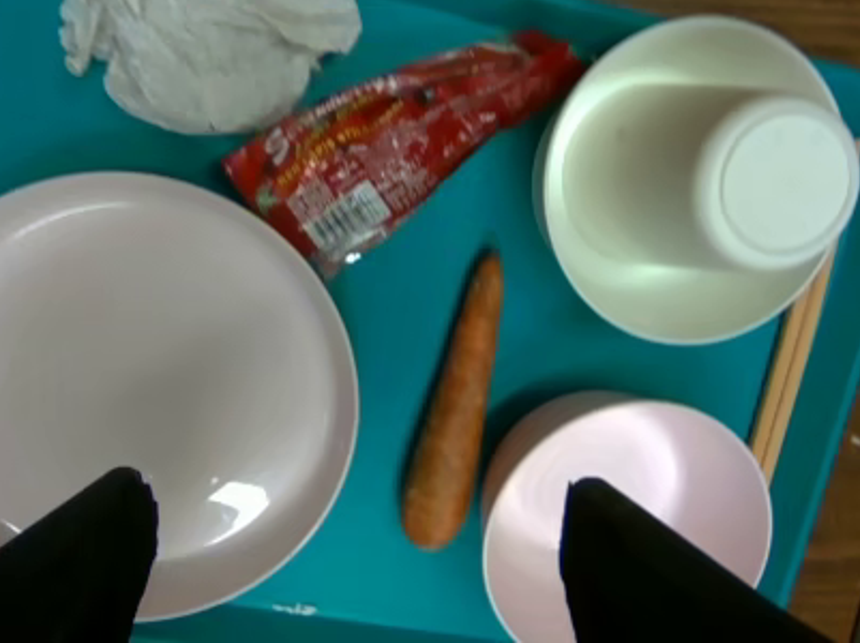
gripper opening for the carrot:
2.2 cm
physical length of the carrot:
12.3 cm
distance the smaller plate at (112, 335) to the teal tray at (7, 125):
9.2 cm
depth to the smaller plate at (112, 335):
28.5 cm
the carrot observed depth:
28.5 cm
